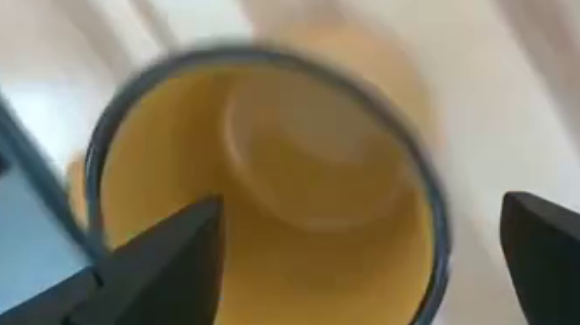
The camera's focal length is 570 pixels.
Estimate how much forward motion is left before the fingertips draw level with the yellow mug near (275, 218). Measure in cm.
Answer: About 12.8 cm.
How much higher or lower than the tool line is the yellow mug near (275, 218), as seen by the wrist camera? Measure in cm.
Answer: Shift 7.7 cm down to line up.
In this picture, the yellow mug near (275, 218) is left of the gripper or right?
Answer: It's left for the yellow mug near (275, 218).
